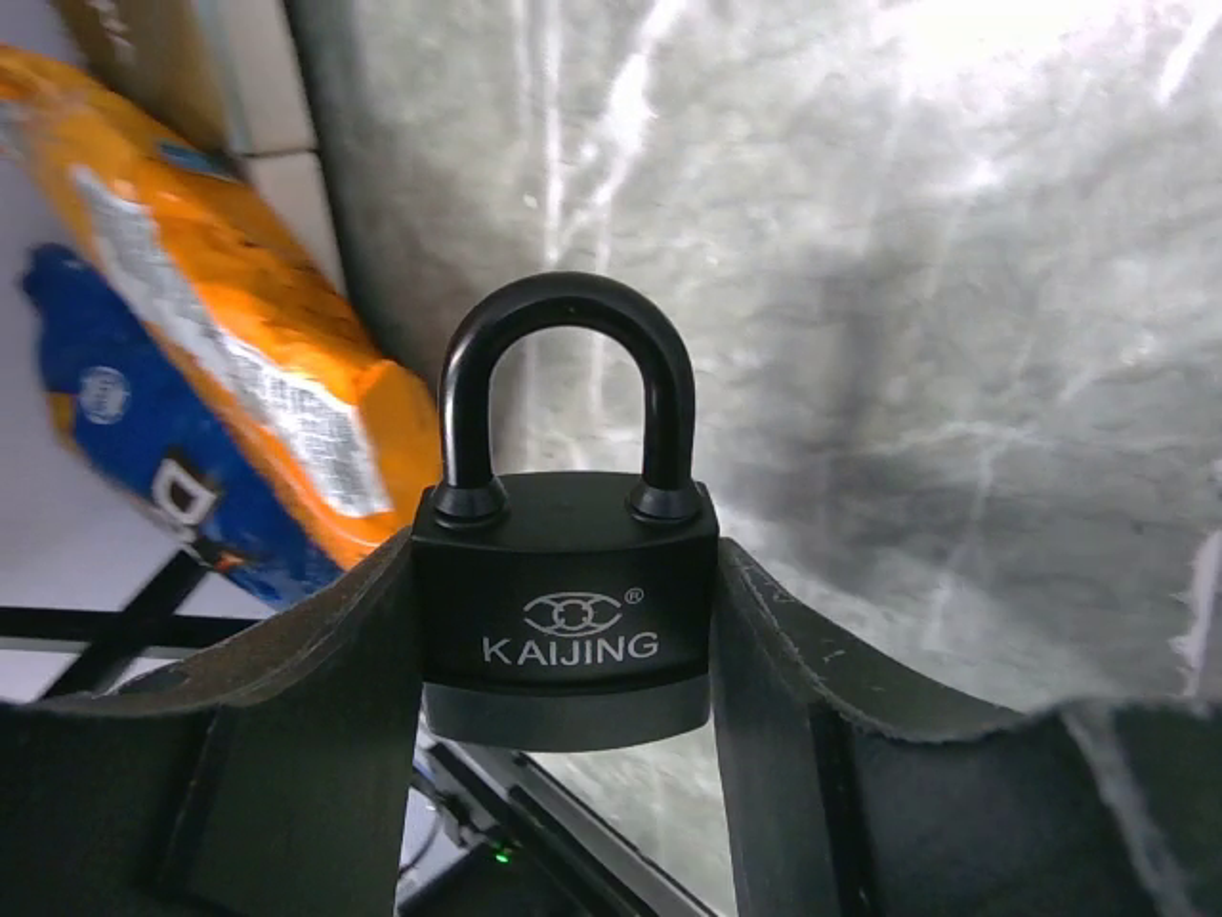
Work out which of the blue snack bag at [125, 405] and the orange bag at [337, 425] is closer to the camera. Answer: The orange bag, by the look of it.
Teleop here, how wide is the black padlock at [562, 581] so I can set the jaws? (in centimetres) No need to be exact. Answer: Approximately 5 cm.
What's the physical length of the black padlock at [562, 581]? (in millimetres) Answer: 85 mm or so.
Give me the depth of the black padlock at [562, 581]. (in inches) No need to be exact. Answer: The depth is 5 in.
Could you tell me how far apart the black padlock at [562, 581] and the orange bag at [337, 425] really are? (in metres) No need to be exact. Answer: The distance is about 0.11 m.
